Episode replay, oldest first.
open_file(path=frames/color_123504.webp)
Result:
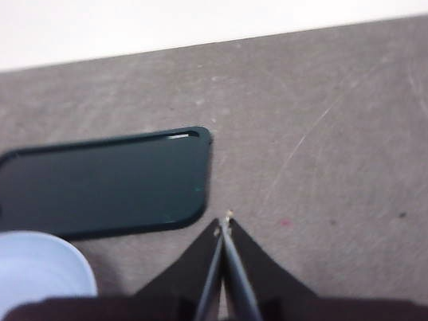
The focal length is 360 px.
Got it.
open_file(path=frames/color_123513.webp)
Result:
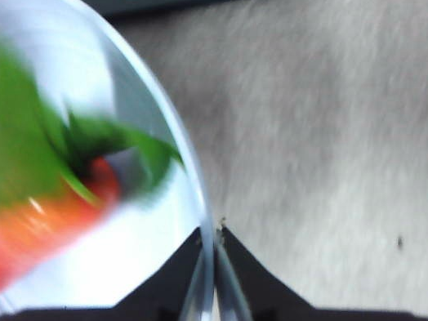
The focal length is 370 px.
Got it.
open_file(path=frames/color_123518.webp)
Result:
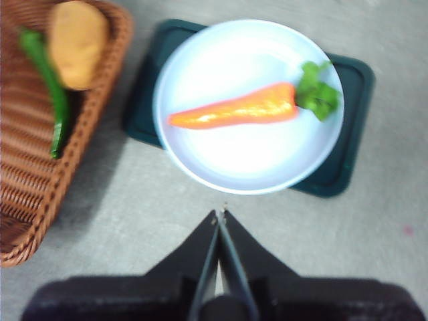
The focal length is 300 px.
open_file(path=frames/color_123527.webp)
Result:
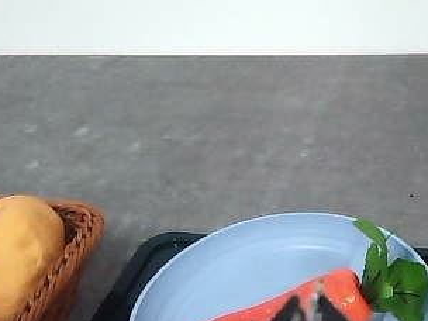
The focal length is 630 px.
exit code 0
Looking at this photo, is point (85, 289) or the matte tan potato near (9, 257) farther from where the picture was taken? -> Point (85, 289)
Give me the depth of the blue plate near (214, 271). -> 0.454 metres
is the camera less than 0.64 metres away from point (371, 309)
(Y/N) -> Y
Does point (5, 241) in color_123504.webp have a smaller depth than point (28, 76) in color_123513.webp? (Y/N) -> N
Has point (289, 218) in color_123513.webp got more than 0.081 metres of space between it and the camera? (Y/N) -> Y
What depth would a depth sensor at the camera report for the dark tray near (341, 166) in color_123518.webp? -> 0.317 metres
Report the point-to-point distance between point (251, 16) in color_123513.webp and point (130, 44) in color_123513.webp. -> 0.081 metres
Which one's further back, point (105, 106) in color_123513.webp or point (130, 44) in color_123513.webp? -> Point (130, 44) in color_123513.webp
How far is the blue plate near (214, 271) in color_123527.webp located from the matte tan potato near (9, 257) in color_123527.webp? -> 0.133 metres
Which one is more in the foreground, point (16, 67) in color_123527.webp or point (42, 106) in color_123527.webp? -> Point (42, 106) in color_123527.webp
